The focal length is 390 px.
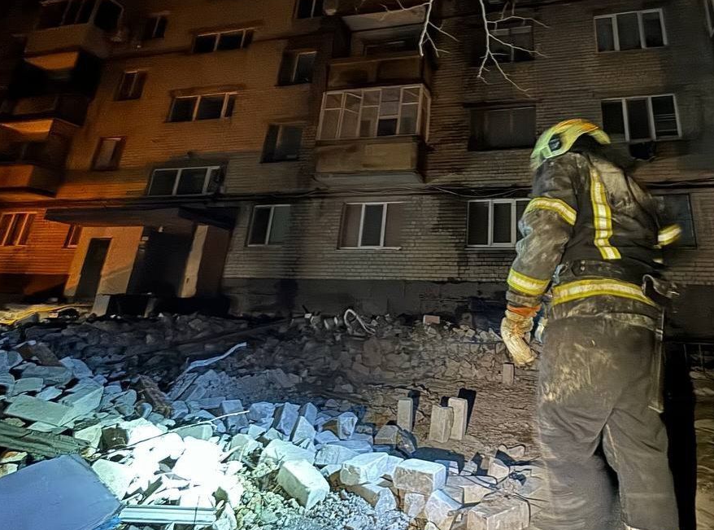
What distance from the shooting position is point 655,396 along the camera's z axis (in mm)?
2035

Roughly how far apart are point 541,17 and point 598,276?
42.4 ft

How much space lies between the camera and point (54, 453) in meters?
3.42

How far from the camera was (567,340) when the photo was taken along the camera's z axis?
2182 millimetres

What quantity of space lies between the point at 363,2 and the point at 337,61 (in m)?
2.28

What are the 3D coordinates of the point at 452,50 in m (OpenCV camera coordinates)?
(3.00, -6.74, 12.42)

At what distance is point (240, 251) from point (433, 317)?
6.56 m

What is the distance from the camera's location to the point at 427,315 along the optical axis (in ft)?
32.4

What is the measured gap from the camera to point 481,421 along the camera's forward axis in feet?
15.1

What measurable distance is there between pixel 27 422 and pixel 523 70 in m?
13.3

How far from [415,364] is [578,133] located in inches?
190

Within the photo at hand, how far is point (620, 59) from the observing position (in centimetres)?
1088

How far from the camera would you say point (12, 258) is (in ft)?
50.1

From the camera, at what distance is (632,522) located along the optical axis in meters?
2.00

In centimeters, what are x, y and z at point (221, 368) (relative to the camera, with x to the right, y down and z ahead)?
(-226, 172, 647)

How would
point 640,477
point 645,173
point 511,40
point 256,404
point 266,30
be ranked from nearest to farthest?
1. point 640,477
2. point 256,404
3. point 645,173
4. point 511,40
5. point 266,30

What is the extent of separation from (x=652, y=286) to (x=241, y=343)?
7135mm

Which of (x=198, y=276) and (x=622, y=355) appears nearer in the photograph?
(x=622, y=355)

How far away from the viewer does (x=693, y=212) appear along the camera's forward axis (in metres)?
9.34

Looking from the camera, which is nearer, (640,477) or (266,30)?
(640,477)

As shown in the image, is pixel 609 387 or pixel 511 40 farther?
pixel 511 40

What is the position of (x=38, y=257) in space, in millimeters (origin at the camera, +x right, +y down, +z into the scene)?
(-12448, -282, 15035)

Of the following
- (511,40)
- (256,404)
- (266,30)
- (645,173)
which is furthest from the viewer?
(266,30)
